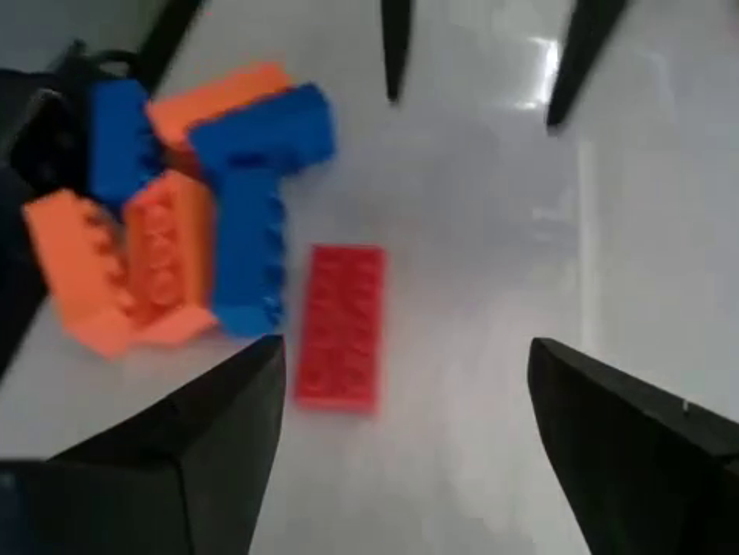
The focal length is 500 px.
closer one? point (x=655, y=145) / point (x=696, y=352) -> point (x=696, y=352)
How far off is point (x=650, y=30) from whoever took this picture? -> about 29.2 centimetres
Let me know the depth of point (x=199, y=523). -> about 6.4 centimetres
